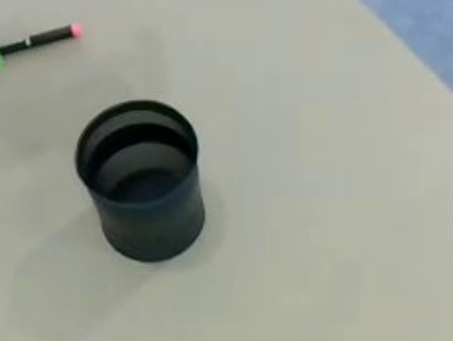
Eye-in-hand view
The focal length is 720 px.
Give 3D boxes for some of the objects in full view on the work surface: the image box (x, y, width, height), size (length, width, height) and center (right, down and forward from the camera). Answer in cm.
- black cup: [75, 101, 130, 161]; [8.6, 8.3, 9.4]; [-6.0, 1.3, 51.8] cm

